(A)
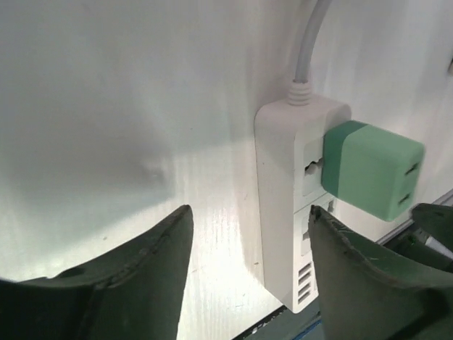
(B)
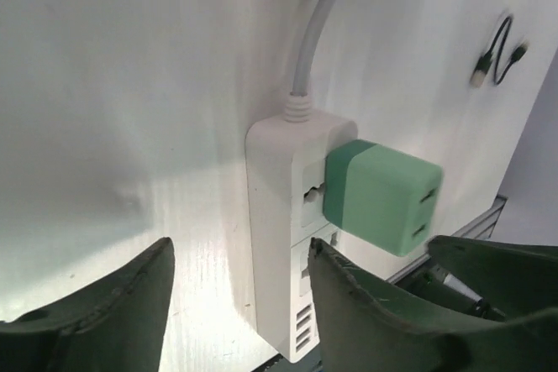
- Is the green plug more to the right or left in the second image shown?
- right
